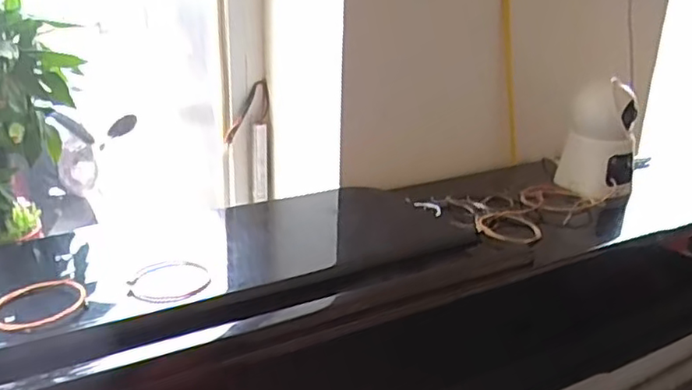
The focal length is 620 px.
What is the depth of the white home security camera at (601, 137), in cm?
70.3
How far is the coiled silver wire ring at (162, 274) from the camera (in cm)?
47.4
